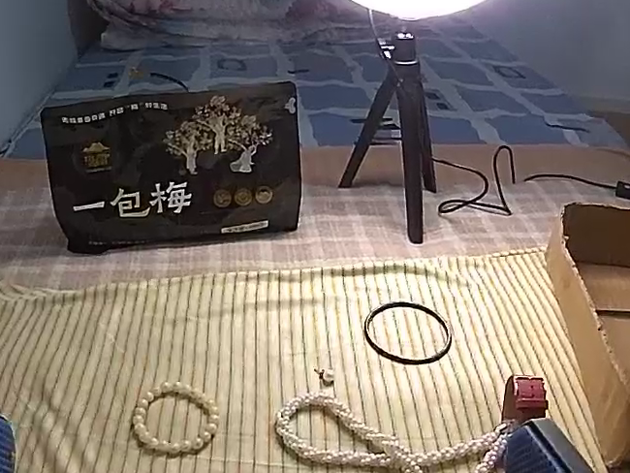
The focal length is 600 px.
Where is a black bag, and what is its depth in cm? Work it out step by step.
Location: (141, 169)
Endpoints: (49, 180), (299, 153)
Size in pixels = √((299 − 49)² + (180 − 153)²) = 251 px
True size ≈ 23.7 cm
Distance = focal length × true size / size in pixels = 600 × 23.7 / 251 = 56.7 cm
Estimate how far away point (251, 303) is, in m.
0.49
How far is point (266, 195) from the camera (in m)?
0.57
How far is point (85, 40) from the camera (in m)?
1.30
